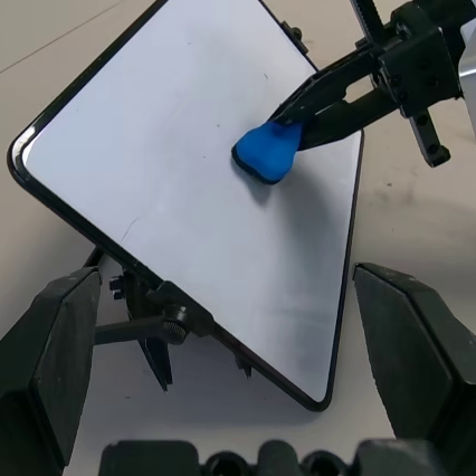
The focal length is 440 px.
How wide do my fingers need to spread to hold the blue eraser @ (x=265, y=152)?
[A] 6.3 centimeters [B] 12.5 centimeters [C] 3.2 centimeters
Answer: C
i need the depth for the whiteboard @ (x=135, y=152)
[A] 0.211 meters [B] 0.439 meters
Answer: A
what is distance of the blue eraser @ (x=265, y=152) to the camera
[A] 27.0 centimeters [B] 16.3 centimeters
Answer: A
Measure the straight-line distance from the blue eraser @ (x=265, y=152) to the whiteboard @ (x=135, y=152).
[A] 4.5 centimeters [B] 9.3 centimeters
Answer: B
